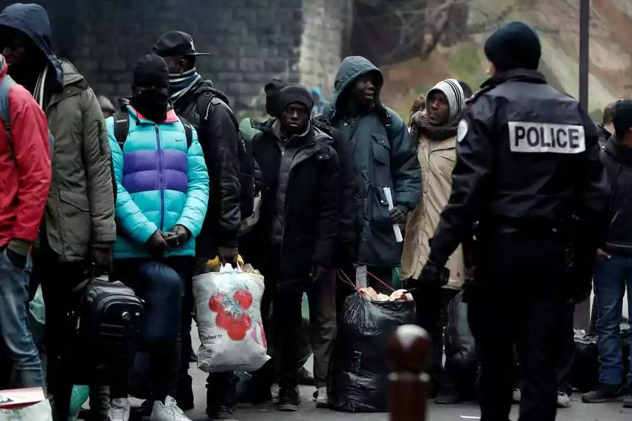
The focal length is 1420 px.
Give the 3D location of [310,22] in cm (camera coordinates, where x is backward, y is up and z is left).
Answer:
(-2338, 308, 8)

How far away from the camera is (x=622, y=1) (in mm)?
27305

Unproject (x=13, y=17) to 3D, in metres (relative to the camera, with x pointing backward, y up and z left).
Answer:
(-6.68, 0.90, 1.42)

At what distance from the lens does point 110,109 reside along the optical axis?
14407mm

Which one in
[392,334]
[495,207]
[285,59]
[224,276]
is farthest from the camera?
[285,59]

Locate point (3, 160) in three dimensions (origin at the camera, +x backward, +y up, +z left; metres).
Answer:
(-6.37, 0.22, 1.40)

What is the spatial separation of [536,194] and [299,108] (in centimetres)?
291

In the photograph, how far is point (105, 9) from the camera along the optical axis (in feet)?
77.1

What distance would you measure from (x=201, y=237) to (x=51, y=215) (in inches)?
64.8

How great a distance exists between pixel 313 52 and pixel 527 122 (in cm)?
1761

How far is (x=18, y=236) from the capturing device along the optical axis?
6.26m

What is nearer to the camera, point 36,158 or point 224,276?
point 36,158

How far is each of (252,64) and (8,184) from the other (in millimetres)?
16637

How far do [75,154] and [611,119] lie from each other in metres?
4.56

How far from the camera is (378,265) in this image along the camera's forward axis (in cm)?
916

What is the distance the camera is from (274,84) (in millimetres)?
9115

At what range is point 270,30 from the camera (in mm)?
22864

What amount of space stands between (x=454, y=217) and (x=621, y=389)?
387 cm

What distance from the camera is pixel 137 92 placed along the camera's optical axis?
774 cm

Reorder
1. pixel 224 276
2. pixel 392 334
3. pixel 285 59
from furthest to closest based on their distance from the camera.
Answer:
1. pixel 285 59
2. pixel 224 276
3. pixel 392 334

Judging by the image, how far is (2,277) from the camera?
247 inches

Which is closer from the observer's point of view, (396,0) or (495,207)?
(495,207)

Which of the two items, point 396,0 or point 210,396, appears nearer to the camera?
point 210,396
